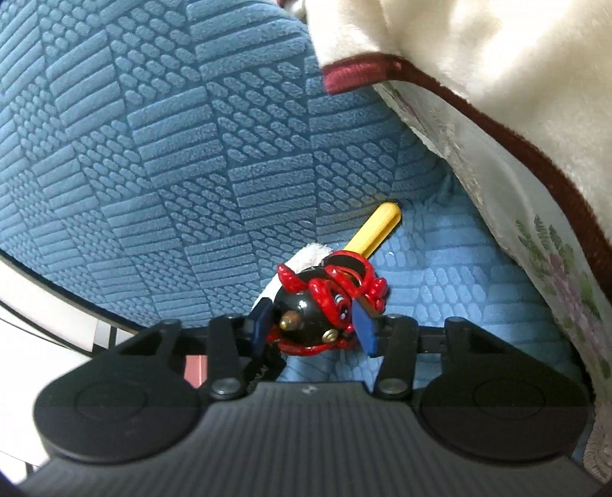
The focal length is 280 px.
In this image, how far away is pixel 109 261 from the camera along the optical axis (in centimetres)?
22.8

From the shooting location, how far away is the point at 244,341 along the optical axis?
0.097 meters

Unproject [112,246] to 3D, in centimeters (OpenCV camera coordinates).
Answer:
(-18.3, 1.2, 21.6)

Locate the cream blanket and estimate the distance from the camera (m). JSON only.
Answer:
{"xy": [497, 96], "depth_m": 0.054}

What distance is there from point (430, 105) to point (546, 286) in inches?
3.90

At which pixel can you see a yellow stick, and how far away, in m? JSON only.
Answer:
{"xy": [377, 228], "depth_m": 0.211}

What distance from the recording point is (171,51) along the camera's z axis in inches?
4.78

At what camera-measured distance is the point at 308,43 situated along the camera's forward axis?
12.9 cm

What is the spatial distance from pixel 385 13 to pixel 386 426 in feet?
0.393

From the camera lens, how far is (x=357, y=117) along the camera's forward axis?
16.1 centimetres

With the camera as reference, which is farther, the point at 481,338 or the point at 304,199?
the point at 304,199

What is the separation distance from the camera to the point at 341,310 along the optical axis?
0.139 metres

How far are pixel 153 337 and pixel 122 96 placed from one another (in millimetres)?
150

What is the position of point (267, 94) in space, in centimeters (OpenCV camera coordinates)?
(-2.4, -8.0, 14.8)

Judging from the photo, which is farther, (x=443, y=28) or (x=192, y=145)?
(x=192, y=145)

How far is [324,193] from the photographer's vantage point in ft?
0.666

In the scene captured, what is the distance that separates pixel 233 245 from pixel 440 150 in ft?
0.567

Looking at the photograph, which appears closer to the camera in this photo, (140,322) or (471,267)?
(471,267)

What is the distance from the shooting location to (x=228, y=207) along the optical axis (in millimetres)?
205
